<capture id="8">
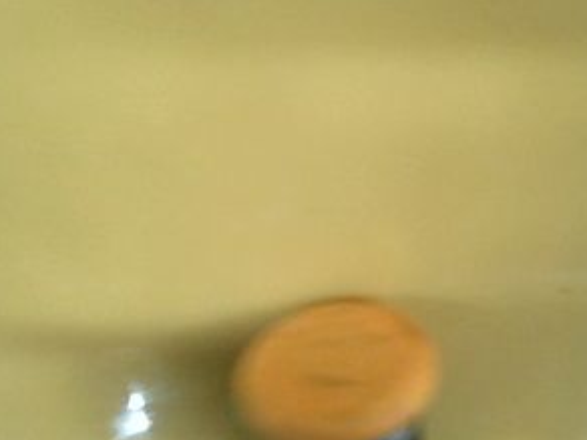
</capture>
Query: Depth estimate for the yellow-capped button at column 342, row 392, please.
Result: 0.154 metres
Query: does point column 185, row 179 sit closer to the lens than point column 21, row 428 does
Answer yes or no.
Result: yes
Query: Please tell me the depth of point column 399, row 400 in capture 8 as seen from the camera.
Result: 0.151 metres
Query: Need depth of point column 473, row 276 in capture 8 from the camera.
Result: 0.166 metres
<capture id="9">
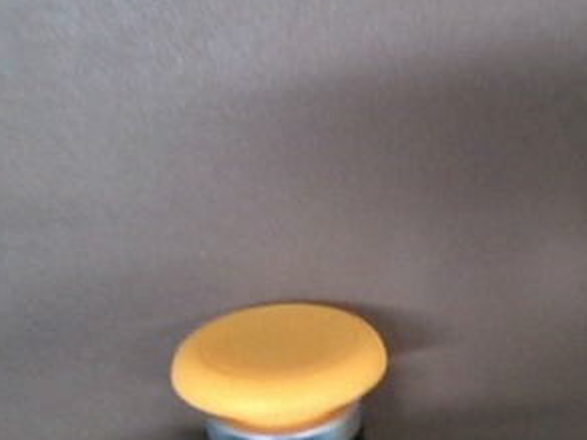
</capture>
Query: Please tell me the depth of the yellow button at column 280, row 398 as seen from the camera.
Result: 0.133 metres
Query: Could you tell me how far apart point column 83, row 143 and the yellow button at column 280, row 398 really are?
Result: 0.066 metres
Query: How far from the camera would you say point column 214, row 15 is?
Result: 0.150 metres
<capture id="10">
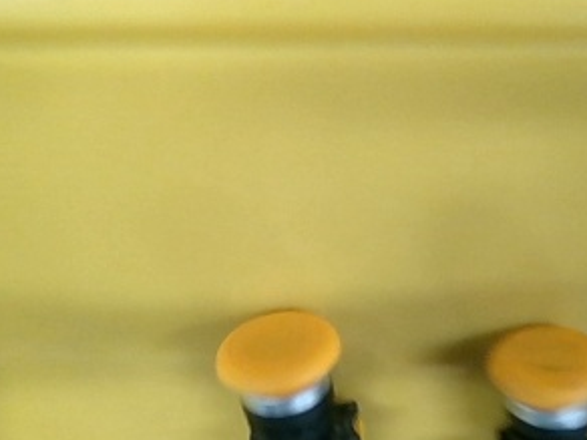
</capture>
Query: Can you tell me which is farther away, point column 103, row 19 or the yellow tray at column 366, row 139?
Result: the yellow tray at column 366, row 139
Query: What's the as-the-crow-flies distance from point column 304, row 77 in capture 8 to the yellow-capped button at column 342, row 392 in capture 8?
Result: 0.062 metres
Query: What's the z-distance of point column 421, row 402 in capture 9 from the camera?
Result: 0.160 metres
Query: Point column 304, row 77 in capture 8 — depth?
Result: 0.146 metres
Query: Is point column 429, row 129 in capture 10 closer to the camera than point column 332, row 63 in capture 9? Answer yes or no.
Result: no
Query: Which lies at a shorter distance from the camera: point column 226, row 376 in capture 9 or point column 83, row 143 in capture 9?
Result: point column 226, row 376 in capture 9
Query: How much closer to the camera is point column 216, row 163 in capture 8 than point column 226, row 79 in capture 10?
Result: 0.075 metres
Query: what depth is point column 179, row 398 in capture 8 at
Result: 0.182 metres
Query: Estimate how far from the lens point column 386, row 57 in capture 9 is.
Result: 0.146 metres
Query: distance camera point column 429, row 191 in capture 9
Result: 0.150 metres
